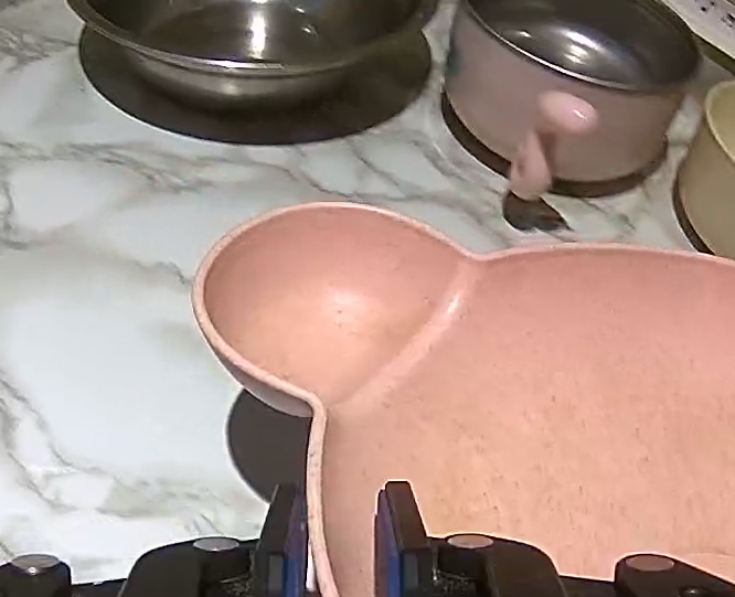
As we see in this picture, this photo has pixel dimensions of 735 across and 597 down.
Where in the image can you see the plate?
(629, 443)

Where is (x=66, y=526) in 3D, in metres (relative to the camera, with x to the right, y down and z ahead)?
(-0.094, 0.071, 0.240)

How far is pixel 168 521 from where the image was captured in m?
0.248

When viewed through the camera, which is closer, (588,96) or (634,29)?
(588,96)

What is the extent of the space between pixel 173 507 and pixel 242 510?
2.2 centimetres

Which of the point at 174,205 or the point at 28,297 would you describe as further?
the point at 174,205

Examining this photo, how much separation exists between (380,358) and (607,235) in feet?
0.650

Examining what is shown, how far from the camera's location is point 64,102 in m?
0.374

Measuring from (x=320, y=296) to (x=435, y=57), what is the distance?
275 millimetres

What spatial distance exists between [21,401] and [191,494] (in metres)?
0.069

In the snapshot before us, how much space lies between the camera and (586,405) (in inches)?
8.47

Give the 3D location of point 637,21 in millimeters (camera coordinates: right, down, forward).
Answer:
(142, -145, 401)

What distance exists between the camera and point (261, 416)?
278 millimetres

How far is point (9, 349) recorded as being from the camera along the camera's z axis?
0.910 feet

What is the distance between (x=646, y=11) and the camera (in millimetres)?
396

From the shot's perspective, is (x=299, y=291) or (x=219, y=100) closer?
(x=299, y=291)

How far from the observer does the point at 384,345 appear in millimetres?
205

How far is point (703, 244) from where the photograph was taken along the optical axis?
37.5 cm
